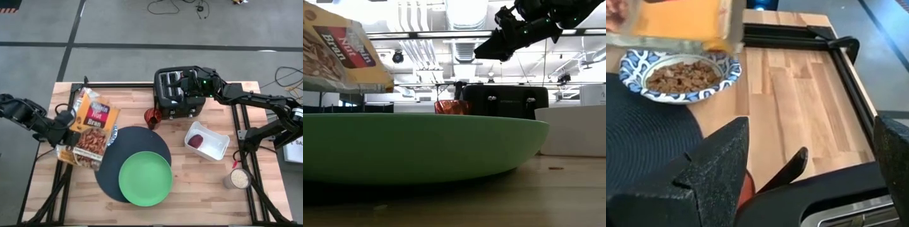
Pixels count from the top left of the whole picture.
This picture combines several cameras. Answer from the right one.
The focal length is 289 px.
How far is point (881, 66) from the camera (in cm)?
224.2
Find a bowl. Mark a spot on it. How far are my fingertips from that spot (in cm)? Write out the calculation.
Where the fingertips would meet: at (817, 131), depth ≈ 10.9 cm
Bowl: at (680, 76), depth ≈ 49.4 cm
Ahead = object depth - fingertip depth = 49.4 - 10.9 = 38.5 cm
Right of the fingertips ≈ -19.9 cm
Down from the fingertips ≈ -3.0 cm
Straight-line distance = sqrt(ahead^2 + right^2 + down^2) = sqrt(38.5^2 + (-19.9)^2 + (-3.0)^2) = 43.4 cm
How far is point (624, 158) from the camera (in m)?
0.367
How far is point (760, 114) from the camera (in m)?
0.470
